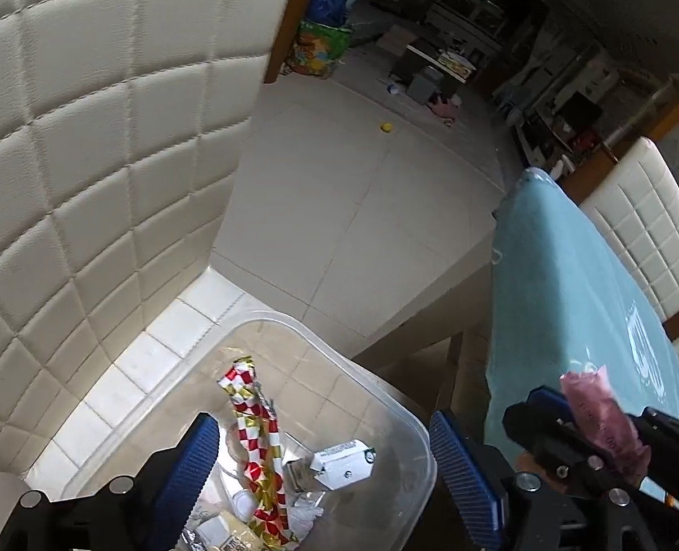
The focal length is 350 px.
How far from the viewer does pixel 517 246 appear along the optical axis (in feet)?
1.174

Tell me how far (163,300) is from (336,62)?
2332mm

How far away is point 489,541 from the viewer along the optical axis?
5.6cm

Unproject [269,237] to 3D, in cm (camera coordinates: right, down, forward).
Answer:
(-23.4, -13.2, 114.7)

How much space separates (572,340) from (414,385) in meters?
0.583

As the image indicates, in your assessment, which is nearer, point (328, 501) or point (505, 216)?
point (328, 501)

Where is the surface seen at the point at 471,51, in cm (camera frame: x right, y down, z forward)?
(206.1, -359.2, 430.1)

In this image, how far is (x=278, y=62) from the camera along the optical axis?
1716 millimetres

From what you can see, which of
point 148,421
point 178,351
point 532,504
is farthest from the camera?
point 178,351

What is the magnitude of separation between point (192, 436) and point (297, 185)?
4.401 ft

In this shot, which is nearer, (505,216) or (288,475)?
(288,475)

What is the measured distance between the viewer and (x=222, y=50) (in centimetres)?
18.9

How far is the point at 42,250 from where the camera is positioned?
0.154 meters

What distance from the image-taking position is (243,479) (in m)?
0.315

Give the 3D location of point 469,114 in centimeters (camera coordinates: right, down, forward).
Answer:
(139.7, -178.7, 327.8)

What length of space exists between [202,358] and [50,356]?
13.9cm

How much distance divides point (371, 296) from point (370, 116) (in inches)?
55.05

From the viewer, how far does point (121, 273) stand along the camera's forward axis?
0.843 ft

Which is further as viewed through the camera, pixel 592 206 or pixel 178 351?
pixel 592 206

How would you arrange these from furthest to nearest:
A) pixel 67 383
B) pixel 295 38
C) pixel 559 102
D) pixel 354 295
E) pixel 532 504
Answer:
pixel 559 102
pixel 295 38
pixel 354 295
pixel 67 383
pixel 532 504

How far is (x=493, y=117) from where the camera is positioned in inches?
151.21

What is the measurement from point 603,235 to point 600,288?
1.041ft

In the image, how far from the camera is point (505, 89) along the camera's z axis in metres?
4.241
